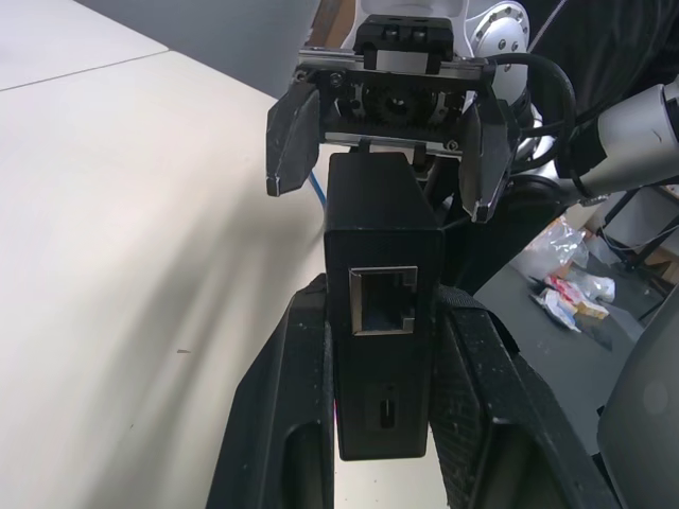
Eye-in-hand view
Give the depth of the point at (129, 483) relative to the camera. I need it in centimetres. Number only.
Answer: 16.0
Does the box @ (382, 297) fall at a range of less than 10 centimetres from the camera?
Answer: Yes
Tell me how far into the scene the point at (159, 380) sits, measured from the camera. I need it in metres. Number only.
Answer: 0.199
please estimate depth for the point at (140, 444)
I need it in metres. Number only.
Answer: 0.173
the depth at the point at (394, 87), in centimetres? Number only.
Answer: 15.6
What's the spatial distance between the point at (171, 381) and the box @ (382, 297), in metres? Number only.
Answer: 0.163
